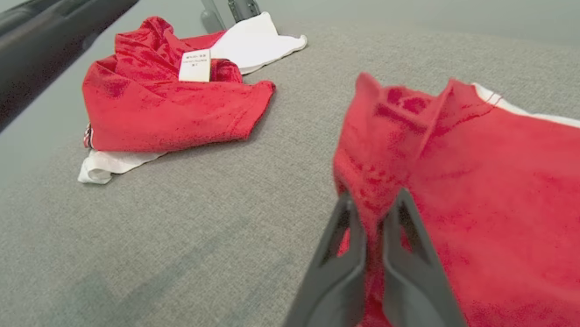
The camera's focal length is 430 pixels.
Query: What's the depth of the shirt @ (x=166, y=100) in this frame?
A: 397 mm B: 258 mm
Result: A
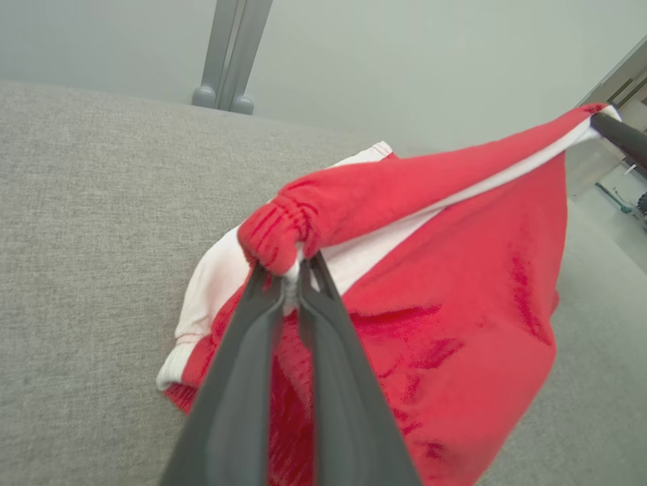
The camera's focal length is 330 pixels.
Query: What's the depth of the point at (x=201, y=109) in this frame?
A: 594 mm B: 274 mm
Result: B
